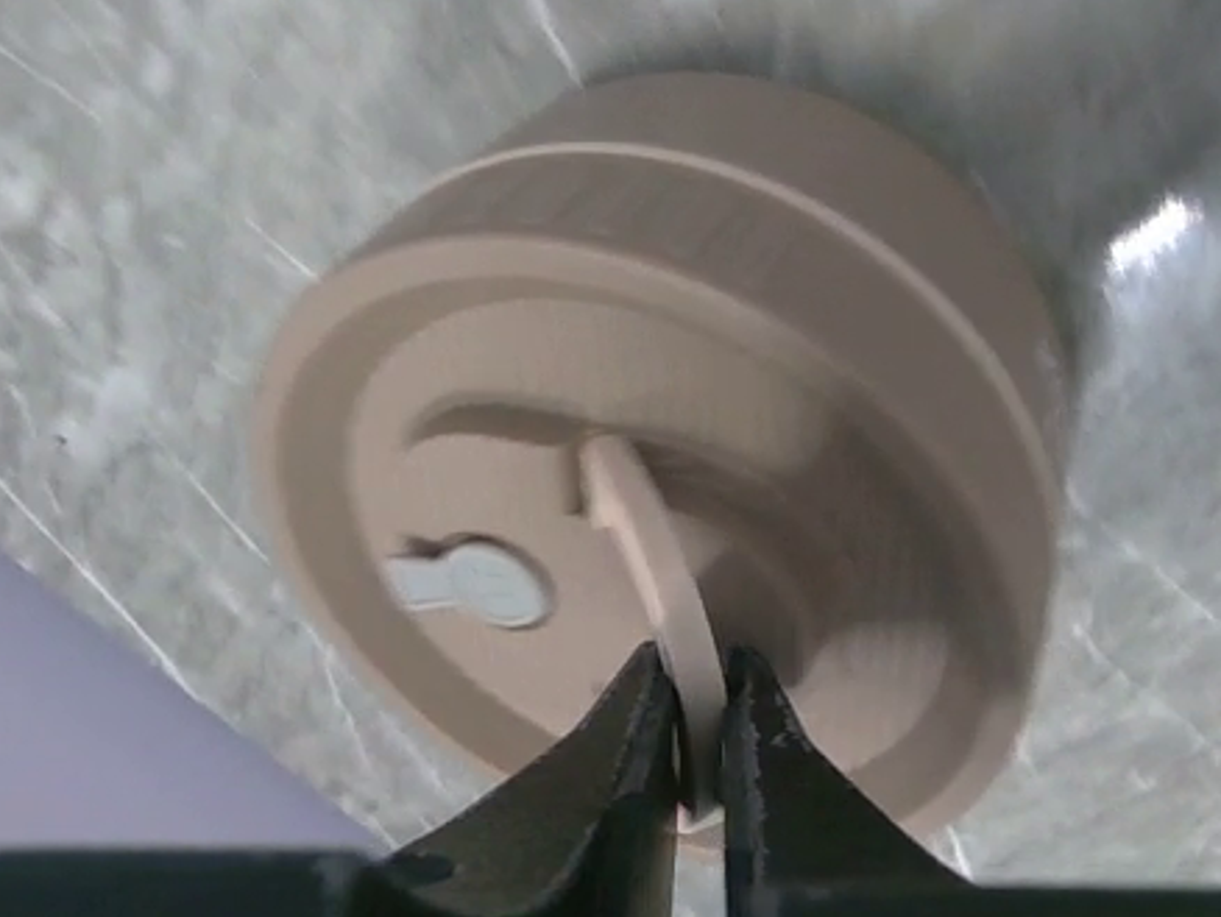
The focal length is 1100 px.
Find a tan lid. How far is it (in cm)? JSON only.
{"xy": [706, 268], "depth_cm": 12.5}
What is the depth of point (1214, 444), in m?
0.177
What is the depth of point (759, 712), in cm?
11.6
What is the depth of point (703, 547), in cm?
14.3
